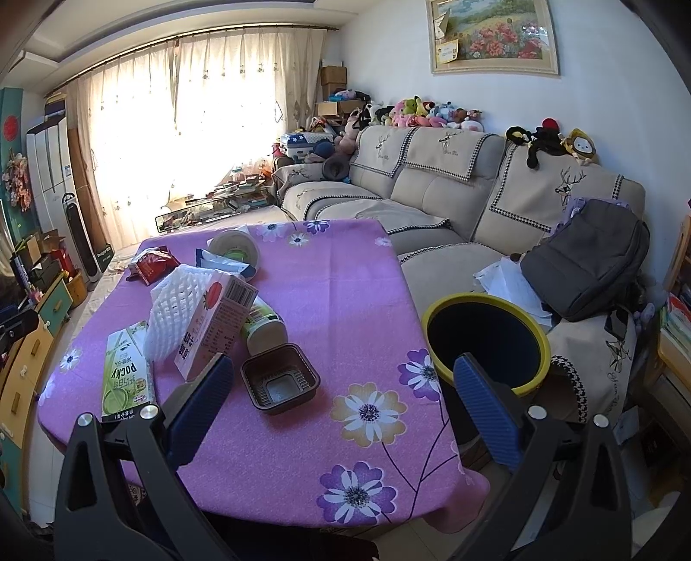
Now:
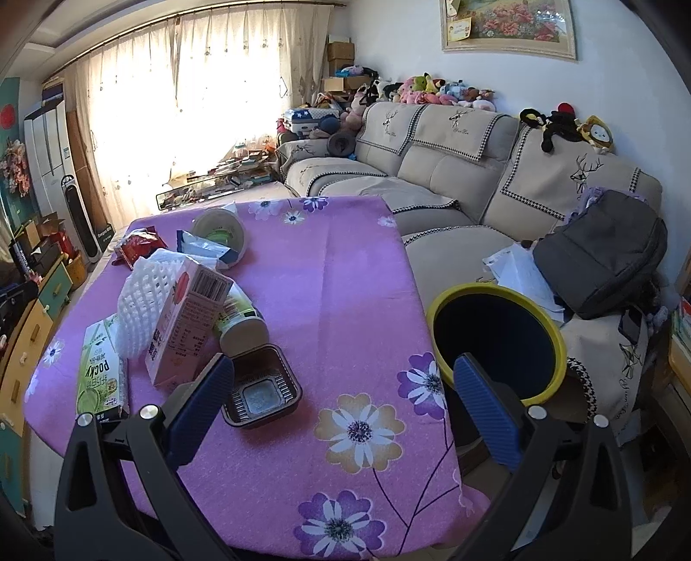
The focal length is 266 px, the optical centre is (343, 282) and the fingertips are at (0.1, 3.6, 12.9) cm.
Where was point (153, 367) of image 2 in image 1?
[184, 365]
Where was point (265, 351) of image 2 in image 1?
[285, 350]
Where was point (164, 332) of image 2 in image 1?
[196, 333]
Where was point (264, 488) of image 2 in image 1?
[289, 465]
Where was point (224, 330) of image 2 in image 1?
[251, 331]
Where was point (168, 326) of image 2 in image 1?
[201, 328]
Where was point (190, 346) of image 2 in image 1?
[221, 345]
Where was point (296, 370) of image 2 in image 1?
[313, 364]
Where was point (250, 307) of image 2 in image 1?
[272, 312]
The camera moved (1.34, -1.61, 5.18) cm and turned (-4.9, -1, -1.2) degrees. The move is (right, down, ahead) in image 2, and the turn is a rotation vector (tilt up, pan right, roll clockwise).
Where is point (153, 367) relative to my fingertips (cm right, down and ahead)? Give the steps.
Match in image 1: (184, 365)
Lens distortion: too large to triangulate
Estimated depth ≈ 19.2 cm
Right of the camera ≈ -17.7 cm
Down from the camera ≈ 7.9 cm
Offset = (right, down, depth) - fingertips = (-17.7, 7.9, 19.2) - (0.1, 3.6, 12.9) = (-17.8, 4.3, 6.3) cm
Between the fingers? no
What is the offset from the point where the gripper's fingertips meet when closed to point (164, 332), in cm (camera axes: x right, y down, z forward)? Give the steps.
Match in image 1: (196, 333)
Lens distortion: too large to triangulate
Estimated depth ≈ 20.3 cm
Right of the camera ≈ -16.6 cm
Down from the camera ≈ 4.6 cm
Offset = (right, down, depth) - fingertips = (-16.6, 4.6, 20.3) - (0.1, 3.6, 12.9) = (-16.7, 1.0, 7.4) cm
Between the fingers? no
